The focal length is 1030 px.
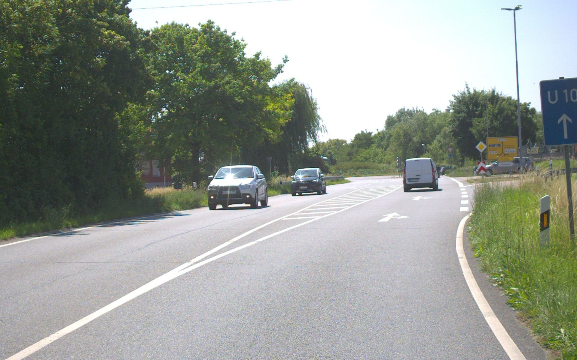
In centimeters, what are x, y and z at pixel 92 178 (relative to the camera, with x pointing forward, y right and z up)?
(3210, -606, -7)

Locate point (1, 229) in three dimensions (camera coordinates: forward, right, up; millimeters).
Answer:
(20065, -5544, -1041)

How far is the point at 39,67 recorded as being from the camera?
27.2 meters

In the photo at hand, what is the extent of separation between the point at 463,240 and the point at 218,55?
5140 cm

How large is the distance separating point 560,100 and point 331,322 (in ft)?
19.3

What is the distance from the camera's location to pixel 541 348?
8.43m

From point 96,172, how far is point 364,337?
2528 centimetres

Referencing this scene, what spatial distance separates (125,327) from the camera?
9.37 meters

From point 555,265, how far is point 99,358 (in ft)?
17.6

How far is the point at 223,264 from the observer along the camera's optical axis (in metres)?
14.9

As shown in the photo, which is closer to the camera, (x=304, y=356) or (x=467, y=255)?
(x=304, y=356)

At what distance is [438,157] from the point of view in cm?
5387

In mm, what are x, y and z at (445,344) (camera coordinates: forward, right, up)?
(8535, 1319, -1385)

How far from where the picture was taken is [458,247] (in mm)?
17554

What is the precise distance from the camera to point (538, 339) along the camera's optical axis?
859 cm

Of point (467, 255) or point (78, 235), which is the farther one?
point (78, 235)

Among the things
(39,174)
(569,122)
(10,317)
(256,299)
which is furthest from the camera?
(39,174)

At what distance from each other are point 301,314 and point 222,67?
2245 inches

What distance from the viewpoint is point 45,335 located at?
29.2 feet

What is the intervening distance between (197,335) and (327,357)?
1.41 meters

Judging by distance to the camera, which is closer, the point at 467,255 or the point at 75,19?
the point at 467,255

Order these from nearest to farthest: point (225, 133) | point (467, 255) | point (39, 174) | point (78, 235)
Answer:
1. point (467, 255)
2. point (78, 235)
3. point (39, 174)
4. point (225, 133)

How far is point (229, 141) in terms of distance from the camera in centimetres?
6727
